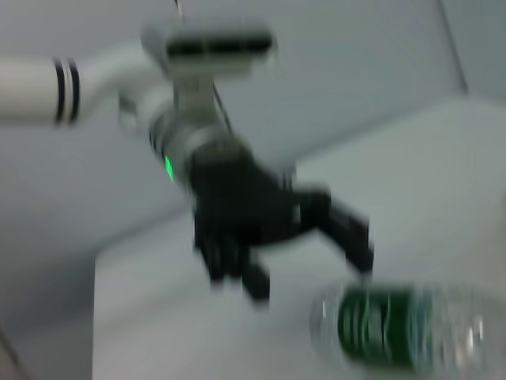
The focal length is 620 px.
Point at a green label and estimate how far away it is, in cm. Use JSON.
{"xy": [373, 318], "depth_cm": 43.7}
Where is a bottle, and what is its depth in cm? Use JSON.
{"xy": [442, 332], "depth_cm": 41.6}
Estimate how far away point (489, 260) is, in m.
0.55
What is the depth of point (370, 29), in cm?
92.4
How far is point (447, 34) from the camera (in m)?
0.95
